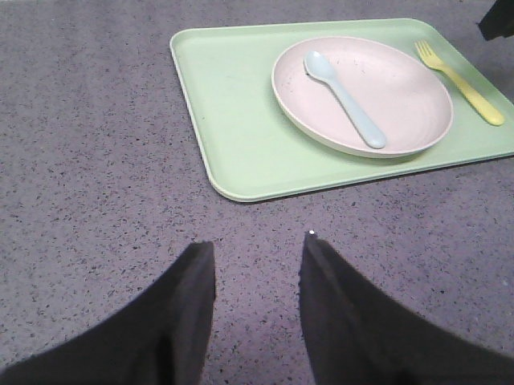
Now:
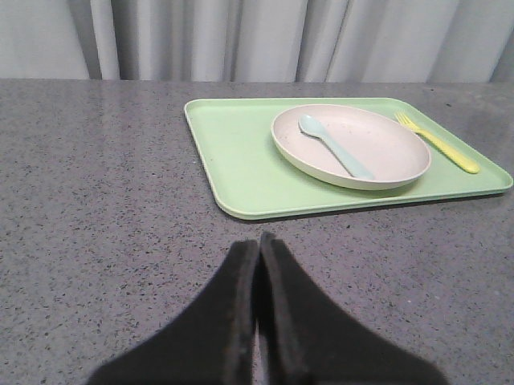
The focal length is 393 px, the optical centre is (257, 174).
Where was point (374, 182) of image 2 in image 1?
[386, 153]
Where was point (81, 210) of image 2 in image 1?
[59, 194]
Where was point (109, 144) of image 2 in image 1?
[85, 98]
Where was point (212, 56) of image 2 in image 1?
out of view
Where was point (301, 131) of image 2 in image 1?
[306, 73]
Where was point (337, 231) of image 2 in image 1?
[342, 210]
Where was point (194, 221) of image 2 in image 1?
[185, 204]
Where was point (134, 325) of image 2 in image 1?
hidden
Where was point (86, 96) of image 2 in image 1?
[54, 26]
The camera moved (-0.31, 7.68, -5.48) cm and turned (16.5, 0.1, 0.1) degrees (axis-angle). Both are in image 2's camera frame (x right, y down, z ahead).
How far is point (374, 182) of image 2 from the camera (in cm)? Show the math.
Match in image 1: (386, 153)
Lens distortion: small
Corrected for the turn = (386, 153) rotated by (-16.5, -0.1, -0.1) degrees = (389, 268)
Shift in y = 268 - 182 = 86 px
Pixels from centre = 268 - 174 = 94 px
Depth = (focal length · move down - pixels from centre · move ahead) / shift = (393 · 7.68 - 94 · (-5.48)) / 86 = (3018.24 - (-515.12)) / 86 = 3533.36 / 86 = 41.1 cm
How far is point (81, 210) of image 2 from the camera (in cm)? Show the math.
Match in image 1: (59, 194)
Lens distortion: small
Corrected for the turn = (59, 194) rotated by (-16.5, -0.1, -0.1) degrees = (47, 313)
Shift in y = 313 - 210 = 103 px
Pixels from centre = 313 - 174 = 139 px
Depth = (focal length · move down - pixels from centre · move ahead) / shift = (393 · 7.68 - 139 · (-5.48)) / 103 = (3018.24 - (-761.72)) / 103 = 3779.96 / 103 = 36.7 cm
